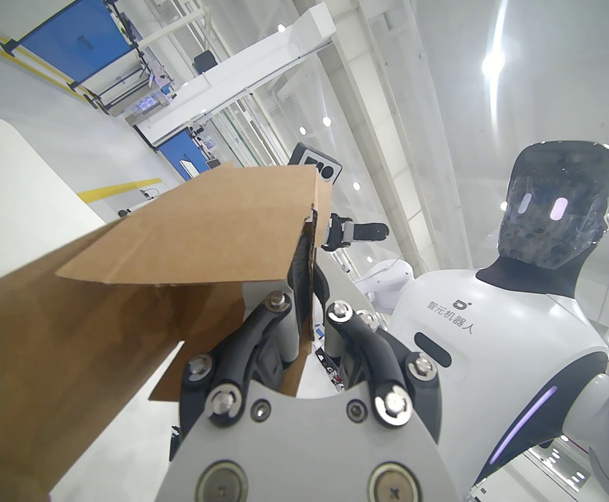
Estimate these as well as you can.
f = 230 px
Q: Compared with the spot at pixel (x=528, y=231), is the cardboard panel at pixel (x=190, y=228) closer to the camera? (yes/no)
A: Yes.
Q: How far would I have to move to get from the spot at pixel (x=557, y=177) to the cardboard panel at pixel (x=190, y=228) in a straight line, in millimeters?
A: Just about 513 millimeters.
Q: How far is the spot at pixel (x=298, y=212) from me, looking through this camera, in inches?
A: The spot at pixel (x=298, y=212) sits about 4.0 inches away.
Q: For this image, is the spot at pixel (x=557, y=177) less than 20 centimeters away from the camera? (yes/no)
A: No.
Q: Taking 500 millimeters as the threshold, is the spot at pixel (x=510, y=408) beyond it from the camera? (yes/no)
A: No.
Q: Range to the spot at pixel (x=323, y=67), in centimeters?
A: The camera is 447.2 centimeters from the spot at pixel (x=323, y=67).
